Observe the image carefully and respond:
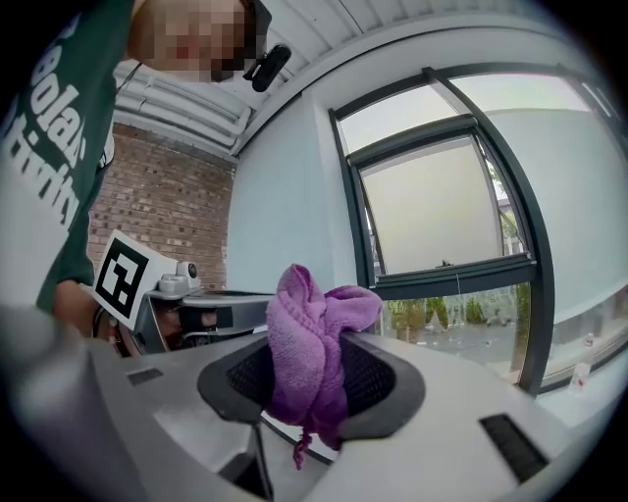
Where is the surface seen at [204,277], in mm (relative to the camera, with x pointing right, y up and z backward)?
(-868, -180, -1020)

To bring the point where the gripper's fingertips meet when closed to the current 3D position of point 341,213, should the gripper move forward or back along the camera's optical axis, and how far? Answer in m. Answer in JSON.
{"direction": "forward", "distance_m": 0.609}

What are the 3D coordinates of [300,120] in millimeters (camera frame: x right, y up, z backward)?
(-88, 896, -783)

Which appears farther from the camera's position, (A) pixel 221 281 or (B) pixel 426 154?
(A) pixel 221 281

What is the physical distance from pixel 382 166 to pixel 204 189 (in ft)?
4.700

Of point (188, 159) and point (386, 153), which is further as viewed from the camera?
point (188, 159)

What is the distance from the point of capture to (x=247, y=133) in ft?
3.603

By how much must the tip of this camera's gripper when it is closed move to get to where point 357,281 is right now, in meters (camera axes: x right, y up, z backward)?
(0.230, -0.083, -0.631)

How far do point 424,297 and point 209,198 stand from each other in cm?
168.7

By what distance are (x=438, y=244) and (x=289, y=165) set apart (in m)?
0.922

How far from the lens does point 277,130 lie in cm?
93.9

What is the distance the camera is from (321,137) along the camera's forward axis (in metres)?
0.697

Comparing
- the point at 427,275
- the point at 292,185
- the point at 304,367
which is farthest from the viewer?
the point at 292,185

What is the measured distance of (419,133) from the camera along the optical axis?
1.897 ft

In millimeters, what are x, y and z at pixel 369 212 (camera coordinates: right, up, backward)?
(343, 266, -870)

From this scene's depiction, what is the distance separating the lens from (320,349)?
8.3cm

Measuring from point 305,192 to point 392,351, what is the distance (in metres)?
0.706

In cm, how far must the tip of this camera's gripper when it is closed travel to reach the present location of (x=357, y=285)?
67.8

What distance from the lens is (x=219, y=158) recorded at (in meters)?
1.208

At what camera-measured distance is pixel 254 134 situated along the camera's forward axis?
120.0 centimetres

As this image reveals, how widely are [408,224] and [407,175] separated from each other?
0.304m

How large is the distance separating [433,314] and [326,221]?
0.719 meters

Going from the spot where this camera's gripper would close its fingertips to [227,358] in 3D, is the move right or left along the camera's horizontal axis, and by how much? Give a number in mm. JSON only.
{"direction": "left", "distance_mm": 37}

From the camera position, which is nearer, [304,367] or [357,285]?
[304,367]

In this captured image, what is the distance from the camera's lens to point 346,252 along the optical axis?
2.233ft

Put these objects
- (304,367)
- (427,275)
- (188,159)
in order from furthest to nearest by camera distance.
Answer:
(188,159)
(427,275)
(304,367)

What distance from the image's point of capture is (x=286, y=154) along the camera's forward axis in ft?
2.678
